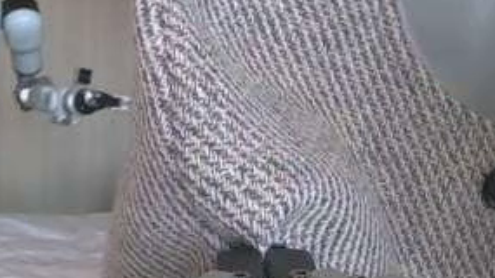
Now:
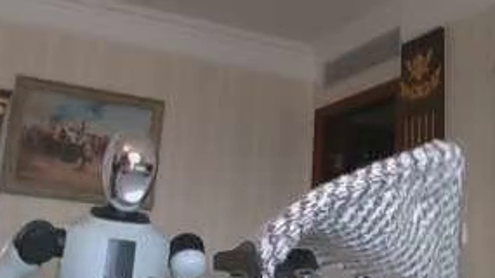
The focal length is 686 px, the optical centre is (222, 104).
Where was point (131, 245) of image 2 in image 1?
out of view
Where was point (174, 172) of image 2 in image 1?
out of view
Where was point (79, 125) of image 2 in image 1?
out of view
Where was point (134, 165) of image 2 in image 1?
out of view
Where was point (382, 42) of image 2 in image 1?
out of view
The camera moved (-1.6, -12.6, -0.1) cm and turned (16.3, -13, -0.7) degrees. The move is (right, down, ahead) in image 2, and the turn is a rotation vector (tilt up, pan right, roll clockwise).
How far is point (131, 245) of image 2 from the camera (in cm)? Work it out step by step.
Match in image 1: out of view, so can't triangulate
Estimated depth: about 179.3 cm
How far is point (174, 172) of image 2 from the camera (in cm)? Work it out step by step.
Match in image 1: out of view, so can't triangulate
Estimated depth: about 384.0 cm
